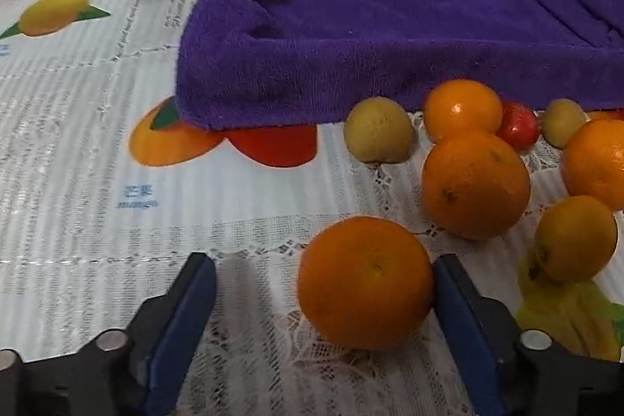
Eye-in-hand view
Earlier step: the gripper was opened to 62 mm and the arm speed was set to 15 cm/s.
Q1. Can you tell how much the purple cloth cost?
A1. No, I can't tell its price.

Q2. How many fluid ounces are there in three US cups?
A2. 24 fluid ounces

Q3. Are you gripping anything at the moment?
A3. No, your fingers are open on either side of an orange fruit, which looks to be up against the right finger.

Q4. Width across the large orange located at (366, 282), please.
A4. 4 cm

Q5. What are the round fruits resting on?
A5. A white patterned tablecloth

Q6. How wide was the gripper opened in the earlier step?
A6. The gripper was opened to 62 mm.

